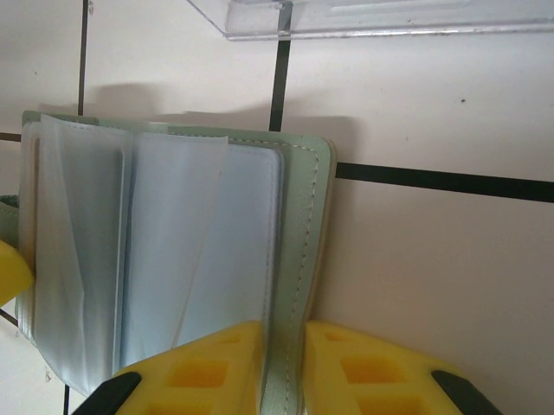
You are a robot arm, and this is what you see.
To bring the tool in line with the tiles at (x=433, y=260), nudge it right.
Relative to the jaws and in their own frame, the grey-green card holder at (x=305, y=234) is 0.5 centimetres right, 3.0 centimetres up and 0.4 centimetres forward.
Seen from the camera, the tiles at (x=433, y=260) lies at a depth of 7.5 centimetres.
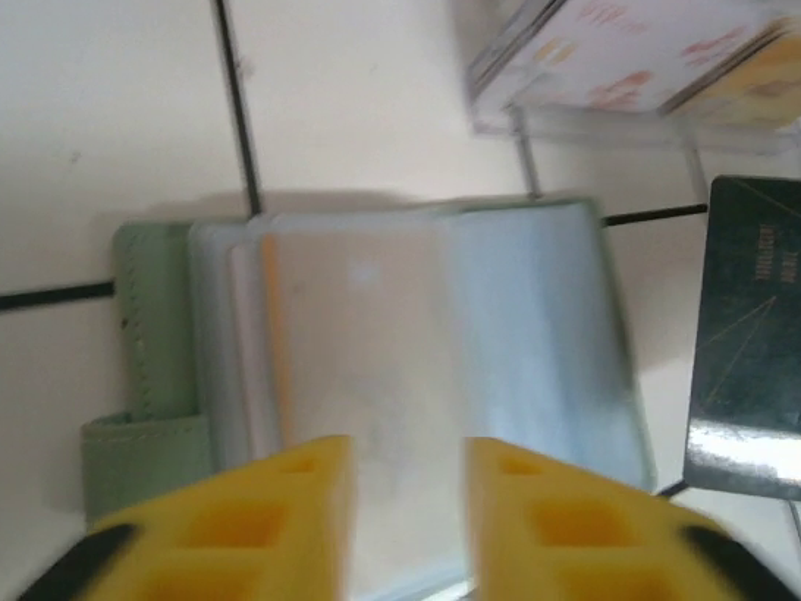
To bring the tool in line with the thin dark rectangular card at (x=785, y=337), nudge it right.
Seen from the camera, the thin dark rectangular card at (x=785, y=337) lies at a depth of 15.1 centimetres.
